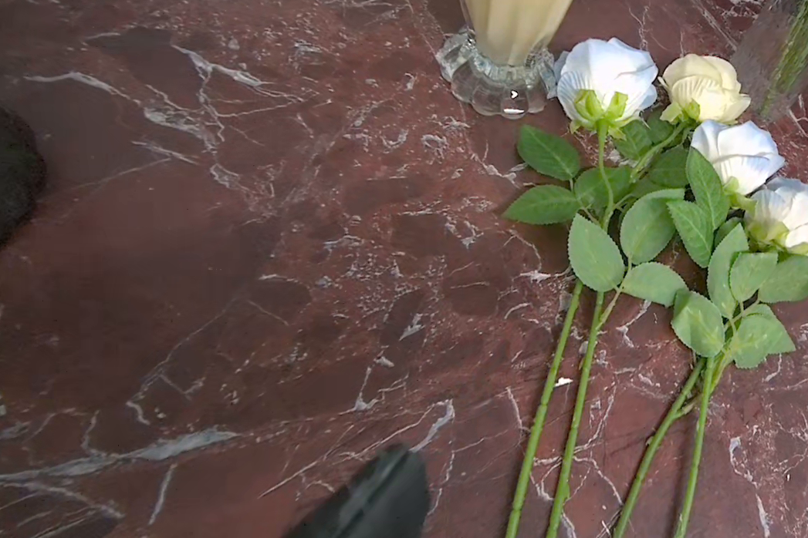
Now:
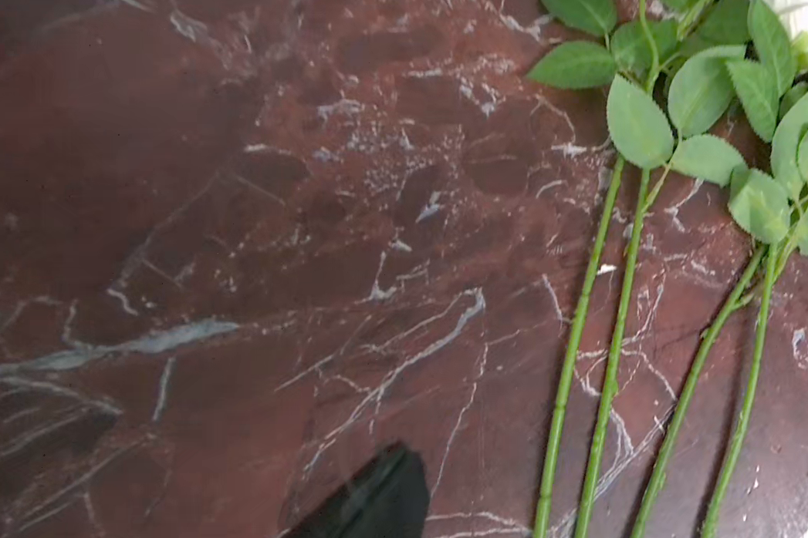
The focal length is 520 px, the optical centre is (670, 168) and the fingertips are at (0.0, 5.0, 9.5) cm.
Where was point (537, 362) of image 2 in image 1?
[498, 469]
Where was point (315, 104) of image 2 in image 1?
[322, 239]
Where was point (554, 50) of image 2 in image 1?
[527, 192]
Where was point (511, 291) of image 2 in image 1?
[478, 402]
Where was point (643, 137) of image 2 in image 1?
[598, 265]
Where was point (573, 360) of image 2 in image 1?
[529, 466]
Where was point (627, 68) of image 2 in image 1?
[587, 206]
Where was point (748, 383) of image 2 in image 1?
[688, 488]
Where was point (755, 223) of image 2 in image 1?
[694, 339]
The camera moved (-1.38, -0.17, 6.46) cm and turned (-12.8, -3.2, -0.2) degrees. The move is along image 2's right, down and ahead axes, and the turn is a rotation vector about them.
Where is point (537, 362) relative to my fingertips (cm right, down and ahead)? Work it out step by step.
In image 1: (498, 469)
Lens distortion: small, but non-square pixels can throw off triangulation
Depth by eye ~ 25.7 cm
Right of the camera ~ -6.6 cm
Down from the camera ~ 9.0 cm
From the fingertips = (right, down, depth) - fingertips = (-6.6, 9.0, 25.7) - (0.0, 5.0, 9.5) = (-6.6, 4.0, 16.2) cm
Would closing now pinch that exact spot? no
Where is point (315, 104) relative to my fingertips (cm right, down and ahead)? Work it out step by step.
In image 1: (322, 239)
Lens distortion: small
Without the rotation = (322, 239) rotated by (12.8, 3.2, 0.2) degrees = (364, 121)
Disparity in x = 364 - 315 = 49 px
Pixels from centre = 364 - 670 = -306 px
Depth = (focal length * move right - pixels from centre * move ahead) / disparity = (520 * (-1.38) - (-306) * 6.46) / 49 = (-717.6 - (-1976.76)) / 49 = 1259.16 / 49 = 25.7 cm
Right of the camera ~ -17.6 cm
Down from the camera ~ -3.0 cm
From the fingertips = (right, down, depth) - fingertips = (-17.6, -3.0, 25.7) - (0.0, 5.0, 9.5) = (-17.6, -8.0, 16.2) cm
Would closing now pinch that exact spot? no
